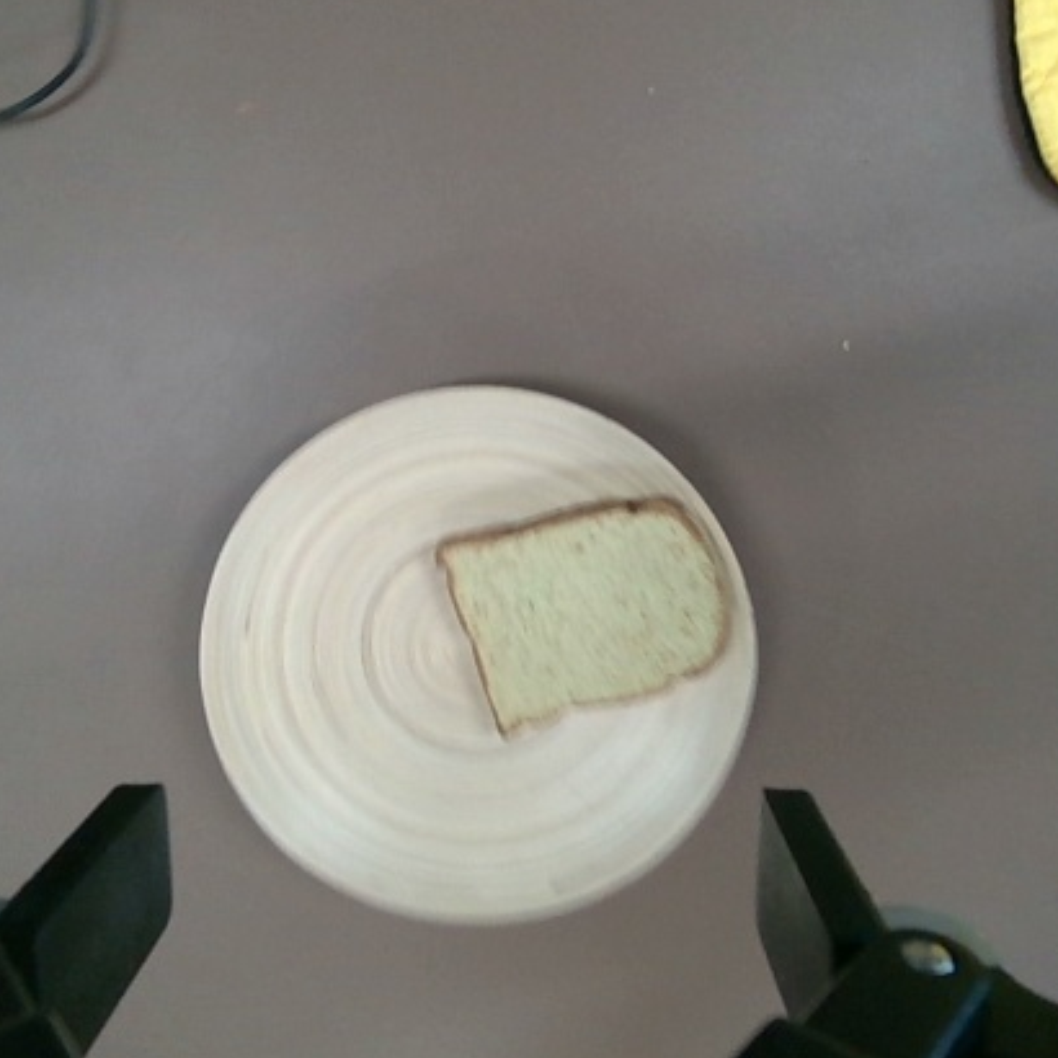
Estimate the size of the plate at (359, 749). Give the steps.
Real size ≈ 30.1 cm
Edges: (202, 655), (754, 655)
Size in pixels = 754 - 202 = 552 px
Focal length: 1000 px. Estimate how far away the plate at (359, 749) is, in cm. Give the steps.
Depth = focal length × real size / size in pixels = 1000 × 30.1 / 552 = 54.5 cm
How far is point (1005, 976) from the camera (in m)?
0.106
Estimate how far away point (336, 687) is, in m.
0.563
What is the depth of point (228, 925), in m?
0.598
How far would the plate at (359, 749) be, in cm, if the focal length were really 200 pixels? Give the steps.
Depth = focal length × real size / size in pixels = 200 × 30.1 / 552 = 10.9 cm
